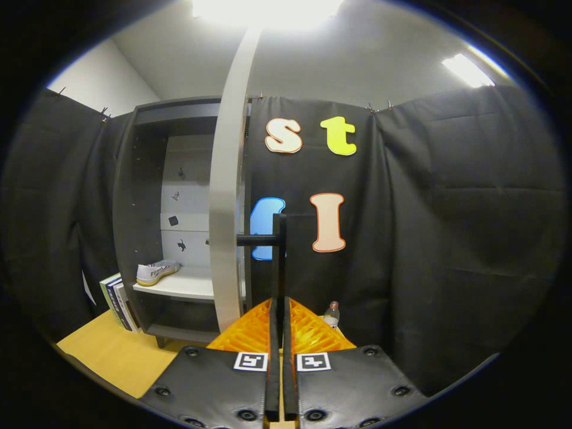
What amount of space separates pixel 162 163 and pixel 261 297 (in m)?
0.76

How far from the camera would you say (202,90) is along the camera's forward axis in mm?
992

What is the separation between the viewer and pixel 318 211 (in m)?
0.82

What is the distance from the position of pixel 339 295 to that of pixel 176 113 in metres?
1.03

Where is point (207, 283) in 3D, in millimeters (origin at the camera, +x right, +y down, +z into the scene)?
(-240, 240, 524)

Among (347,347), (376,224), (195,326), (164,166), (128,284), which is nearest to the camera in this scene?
(347,347)

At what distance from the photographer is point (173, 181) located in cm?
68.4

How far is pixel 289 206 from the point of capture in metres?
0.80

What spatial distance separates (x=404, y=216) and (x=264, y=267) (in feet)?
2.17

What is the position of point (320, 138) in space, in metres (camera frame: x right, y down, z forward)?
(0.162, -0.407, 0.839)

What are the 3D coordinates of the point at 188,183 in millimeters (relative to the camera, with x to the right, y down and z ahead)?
(-384, -145, 698)

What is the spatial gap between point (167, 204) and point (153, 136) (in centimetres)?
31.2

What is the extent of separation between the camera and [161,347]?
41.4 centimetres

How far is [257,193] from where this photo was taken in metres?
0.78

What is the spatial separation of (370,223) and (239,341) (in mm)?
867

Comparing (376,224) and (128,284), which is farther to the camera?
(376,224)

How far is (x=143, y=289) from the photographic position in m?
0.41

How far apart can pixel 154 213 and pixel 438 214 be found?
1.10 meters

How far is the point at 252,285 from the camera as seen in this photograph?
75.6 centimetres

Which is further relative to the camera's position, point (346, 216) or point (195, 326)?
point (346, 216)

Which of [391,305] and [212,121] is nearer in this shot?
[212,121]

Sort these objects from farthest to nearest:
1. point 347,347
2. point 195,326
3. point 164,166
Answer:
point 164,166 > point 195,326 > point 347,347

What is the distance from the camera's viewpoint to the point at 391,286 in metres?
0.78
